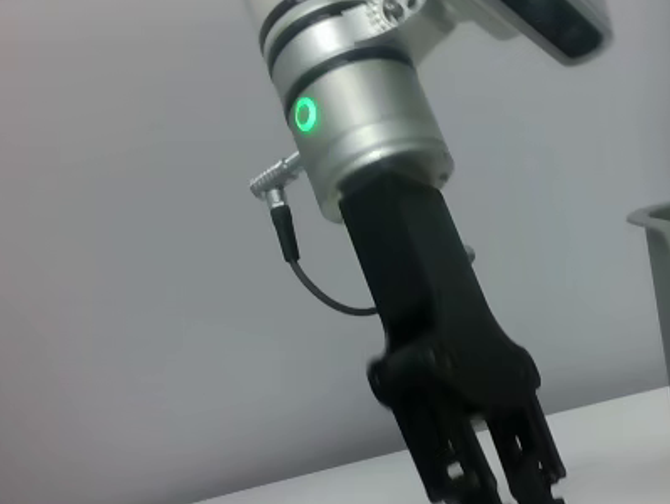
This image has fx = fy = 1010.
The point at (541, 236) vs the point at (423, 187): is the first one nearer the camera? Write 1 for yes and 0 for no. 0
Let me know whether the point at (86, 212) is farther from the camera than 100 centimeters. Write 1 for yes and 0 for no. 0
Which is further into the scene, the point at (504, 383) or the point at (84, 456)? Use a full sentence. Comparing how far the point at (504, 383) and the point at (84, 456) are from the camera, the farther is the point at (84, 456).
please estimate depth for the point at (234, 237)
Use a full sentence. The camera is separated from the point at (234, 237) by 78.1 centimeters.
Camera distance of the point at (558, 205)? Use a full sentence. Seen from the camera, the point at (558, 205) lies at a depth of 82.0 centimeters.
